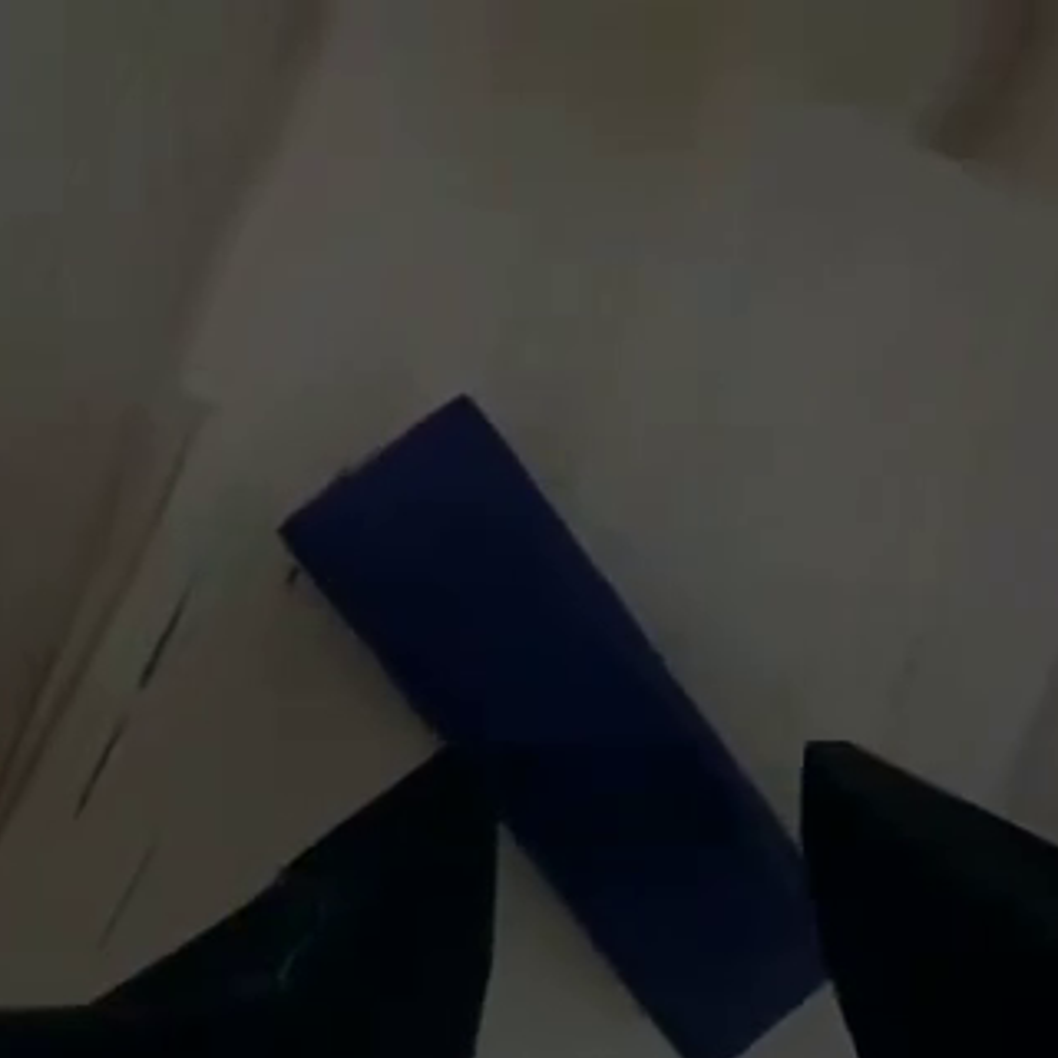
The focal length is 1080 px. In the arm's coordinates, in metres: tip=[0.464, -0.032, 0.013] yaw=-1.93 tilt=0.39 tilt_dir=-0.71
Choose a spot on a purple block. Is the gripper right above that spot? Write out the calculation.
Purple block: pixel (557, 762)
Going straight down, the gripper lands at: (640, 777)
Gap right in the image: about -0.009 m
Gap up in the image: about 0.002 m
Image right, in the arm's axes = (cos(yaw), sin(yaw)) = (cos(-1.93), sin(-1.93)) = (-0.352, -0.936)
Image up, in the arm's axes = (-sin(yaw), cos(yaw)) = (0.936, -0.352)
Move = gap right * image right + gap up * image up = -0.009 * (-0.352, -0.936) + 0.002 * (0.936, -0.352) = (0.005, 0.008) m
Goal = tip + move = (0.464, -0.032) + (0.005, 0.008) = (0.469, -0.024) m
Length of the move = sqrt(0.005^2 + 0.008^2) = 0.009 m
Lined up (within 0.02 m)? 0.009 < 0.02, so yes
